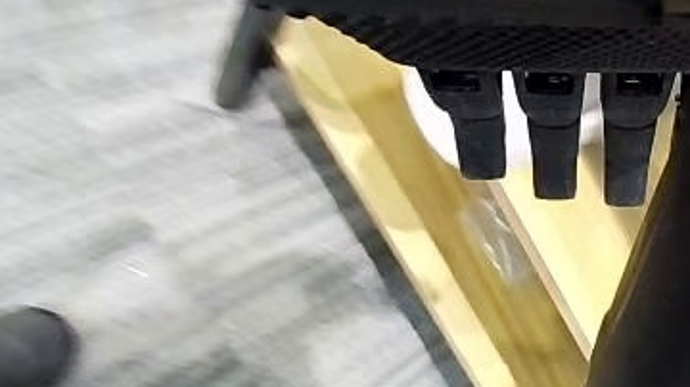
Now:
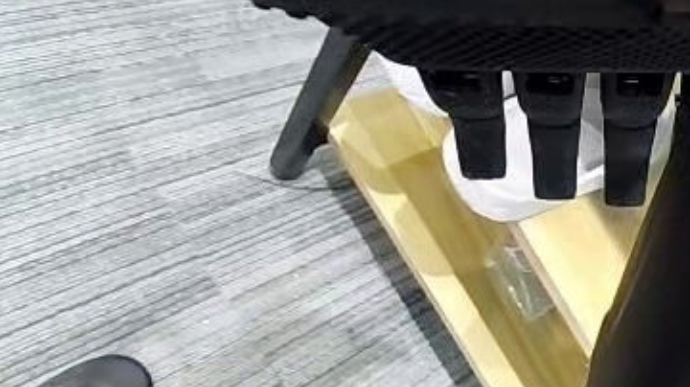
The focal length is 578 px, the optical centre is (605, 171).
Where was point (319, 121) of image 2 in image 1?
[265, 40]
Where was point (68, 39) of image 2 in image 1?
out of view
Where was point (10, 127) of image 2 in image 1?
out of view
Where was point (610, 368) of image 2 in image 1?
on the gripper
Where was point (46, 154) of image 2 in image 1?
out of view
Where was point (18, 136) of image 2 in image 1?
out of view
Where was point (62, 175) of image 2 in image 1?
out of view
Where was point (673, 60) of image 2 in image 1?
on the gripper
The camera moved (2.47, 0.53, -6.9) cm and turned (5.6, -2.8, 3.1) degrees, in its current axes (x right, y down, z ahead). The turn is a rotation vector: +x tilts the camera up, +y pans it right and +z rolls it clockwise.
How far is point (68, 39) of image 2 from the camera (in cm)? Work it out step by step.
Match in image 1: out of view, so can't triangulate
Depth ≈ 54.4 cm
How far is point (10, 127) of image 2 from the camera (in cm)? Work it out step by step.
Match in image 1: out of view, so can't triangulate
Depth ≈ 50.1 cm
